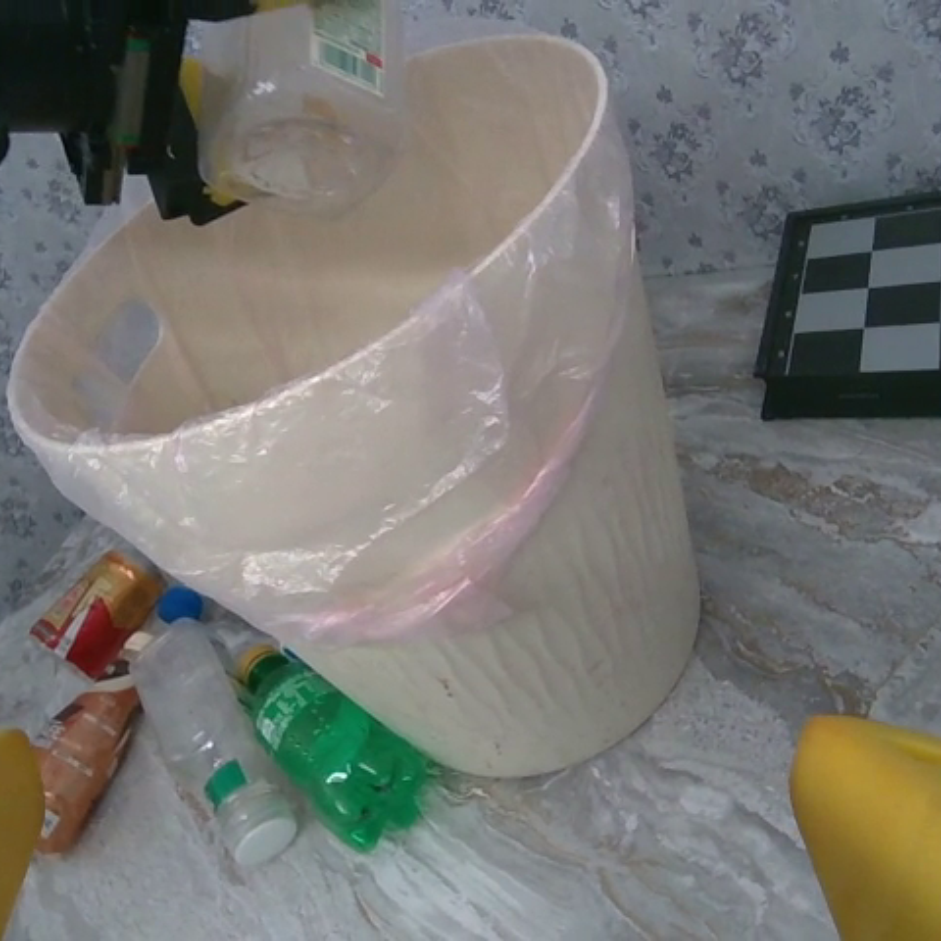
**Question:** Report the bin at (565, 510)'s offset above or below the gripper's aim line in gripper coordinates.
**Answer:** The gripper should go 2.4 in down.

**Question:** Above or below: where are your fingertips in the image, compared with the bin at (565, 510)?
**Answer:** In the image, the fingertips are below the bin at (565, 510).

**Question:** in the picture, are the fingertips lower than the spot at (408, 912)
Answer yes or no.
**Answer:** No.

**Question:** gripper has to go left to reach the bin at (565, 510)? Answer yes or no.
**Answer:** No

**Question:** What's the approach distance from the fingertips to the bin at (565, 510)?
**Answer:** Around 7.0 in to go.

